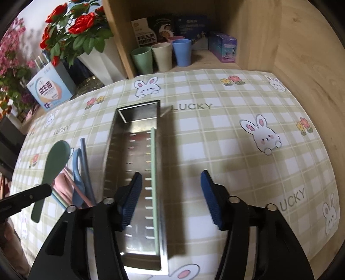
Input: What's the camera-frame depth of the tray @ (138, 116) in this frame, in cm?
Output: 27.9
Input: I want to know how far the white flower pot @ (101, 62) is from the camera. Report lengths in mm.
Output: 339
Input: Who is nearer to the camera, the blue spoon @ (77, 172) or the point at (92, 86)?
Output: blue spoon @ (77, 172)
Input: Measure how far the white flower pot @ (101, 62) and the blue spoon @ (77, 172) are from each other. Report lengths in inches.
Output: 13.8
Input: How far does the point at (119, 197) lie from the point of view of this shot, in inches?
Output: 3.3
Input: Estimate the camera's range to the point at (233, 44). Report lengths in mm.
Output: 371
